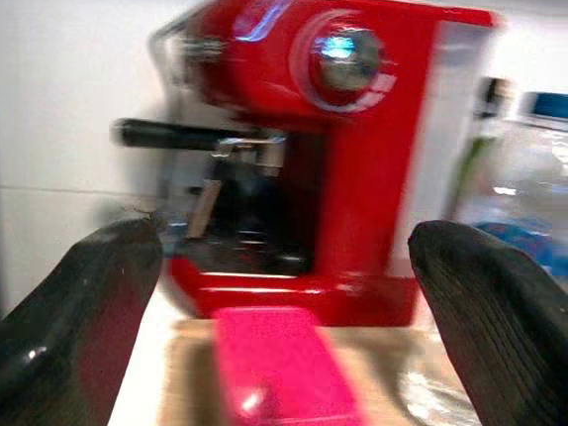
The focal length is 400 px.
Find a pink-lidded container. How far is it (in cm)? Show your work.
Pixel: (283, 381)
Opposite edges: (219, 372), (339, 368)
Apparent size = √((339 - 219)² + (372 - 368)²) = 120 px
Real size ≈ 6.0 cm
Distance from the camera = focal length × real size / apparent size = 400 × 6.0 / 120 = 20.0 cm
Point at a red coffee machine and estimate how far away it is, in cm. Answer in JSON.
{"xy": [346, 87], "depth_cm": 28.0}
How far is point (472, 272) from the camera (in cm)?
7.6
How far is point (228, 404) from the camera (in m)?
0.18
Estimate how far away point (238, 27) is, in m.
0.26
